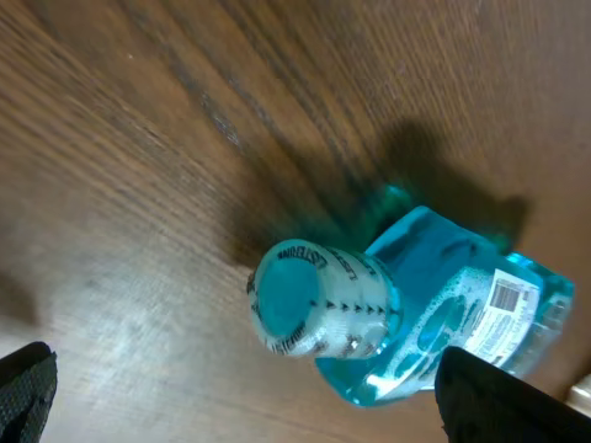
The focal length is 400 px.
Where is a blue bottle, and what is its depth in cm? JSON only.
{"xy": [368, 311], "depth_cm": 11.0}
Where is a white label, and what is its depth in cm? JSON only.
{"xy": [506, 318], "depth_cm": 14.9}
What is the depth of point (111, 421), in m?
0.127
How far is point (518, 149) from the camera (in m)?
0.174
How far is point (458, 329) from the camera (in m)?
0.133
